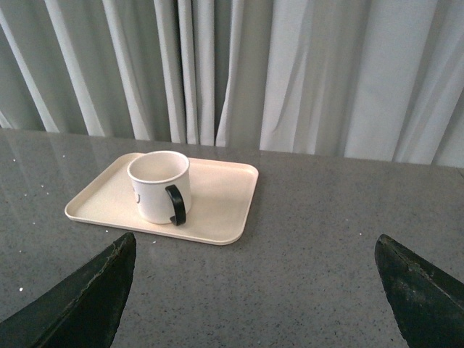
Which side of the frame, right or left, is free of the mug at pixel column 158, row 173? Right.
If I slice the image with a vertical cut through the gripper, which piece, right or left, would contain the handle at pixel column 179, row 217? Left.
